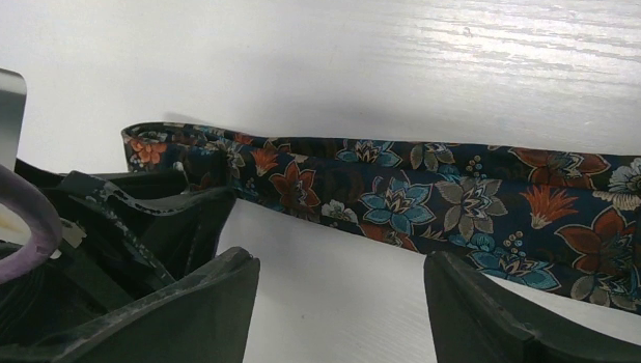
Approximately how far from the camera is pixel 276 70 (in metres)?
0.276

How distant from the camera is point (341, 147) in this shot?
0.821 feet

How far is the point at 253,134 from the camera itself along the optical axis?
29.7 centimetres

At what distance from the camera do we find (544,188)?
0.182m

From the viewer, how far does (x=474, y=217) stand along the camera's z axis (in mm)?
199

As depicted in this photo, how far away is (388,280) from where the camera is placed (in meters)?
0.250

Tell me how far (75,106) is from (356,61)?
1.036 feet

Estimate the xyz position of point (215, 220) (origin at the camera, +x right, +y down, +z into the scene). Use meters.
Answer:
(-0.062, 0.023, 0.269)

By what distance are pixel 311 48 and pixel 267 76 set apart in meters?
0.038

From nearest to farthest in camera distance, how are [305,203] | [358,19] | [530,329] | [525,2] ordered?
[530,329], [525,2], [358,19], [305,203]

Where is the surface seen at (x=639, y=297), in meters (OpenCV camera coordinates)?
(0.124, 0.045, 0.163)

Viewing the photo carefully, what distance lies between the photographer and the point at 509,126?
19.7 cm

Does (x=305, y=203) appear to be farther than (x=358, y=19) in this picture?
Yes

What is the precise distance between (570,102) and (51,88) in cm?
46.5

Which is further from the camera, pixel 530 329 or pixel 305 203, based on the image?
pixel 305 203

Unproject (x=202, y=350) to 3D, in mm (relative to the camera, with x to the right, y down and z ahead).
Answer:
(-25, 36, 96)

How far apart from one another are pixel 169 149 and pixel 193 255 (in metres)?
0.086

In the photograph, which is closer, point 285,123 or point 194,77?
point 285,123

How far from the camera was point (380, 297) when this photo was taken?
0.255m

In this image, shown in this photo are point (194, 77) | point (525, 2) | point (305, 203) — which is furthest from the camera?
point (194, 77)

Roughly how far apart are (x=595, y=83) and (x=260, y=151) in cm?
17.8

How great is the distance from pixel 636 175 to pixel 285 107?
18.6 centimetres

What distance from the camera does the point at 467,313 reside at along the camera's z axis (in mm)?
98
